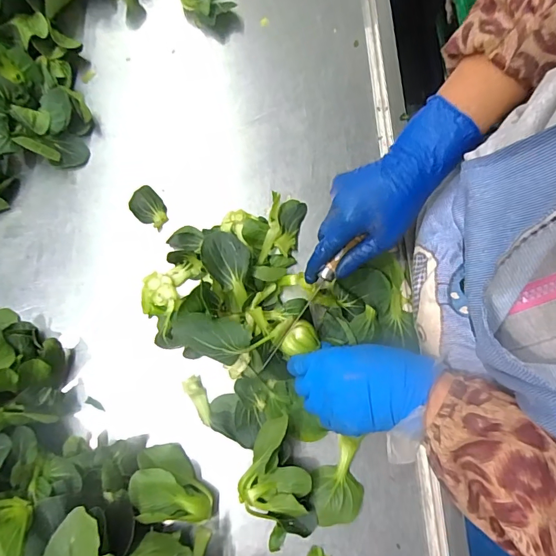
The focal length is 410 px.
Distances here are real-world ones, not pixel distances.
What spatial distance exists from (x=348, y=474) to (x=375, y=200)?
0.253m

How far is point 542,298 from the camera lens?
22.4 cm

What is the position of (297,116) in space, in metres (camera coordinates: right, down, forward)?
(0.023, -0.187, 0.476)

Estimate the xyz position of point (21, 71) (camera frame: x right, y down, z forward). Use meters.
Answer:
(-0.276, -0.223, 0.444)

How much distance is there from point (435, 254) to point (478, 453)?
15.2 cm

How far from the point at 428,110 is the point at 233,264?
22.0 cm

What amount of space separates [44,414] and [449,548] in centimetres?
37.7

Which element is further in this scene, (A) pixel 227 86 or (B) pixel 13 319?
(A) pixel 227 86

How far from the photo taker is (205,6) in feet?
1.593

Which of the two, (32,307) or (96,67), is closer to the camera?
(32,307)

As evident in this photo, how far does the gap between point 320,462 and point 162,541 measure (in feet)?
0.501

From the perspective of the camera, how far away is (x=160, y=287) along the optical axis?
16.49 inches

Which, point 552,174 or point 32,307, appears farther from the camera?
point 32,307

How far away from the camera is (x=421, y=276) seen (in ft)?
1.150

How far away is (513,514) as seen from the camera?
267mm

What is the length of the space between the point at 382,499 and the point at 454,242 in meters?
0.245

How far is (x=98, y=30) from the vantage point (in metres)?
0.515

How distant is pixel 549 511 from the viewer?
0.802 feet

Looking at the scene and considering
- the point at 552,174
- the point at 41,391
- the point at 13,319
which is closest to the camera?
the point at 552,174

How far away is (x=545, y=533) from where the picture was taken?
24.9 centimetres

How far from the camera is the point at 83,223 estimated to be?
0.450 metres

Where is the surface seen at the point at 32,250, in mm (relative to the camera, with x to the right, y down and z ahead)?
(-265, -29, 445)

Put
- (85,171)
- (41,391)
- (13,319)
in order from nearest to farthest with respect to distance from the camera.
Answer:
1. (41,391)
2. (13,319)
3. (85,171)
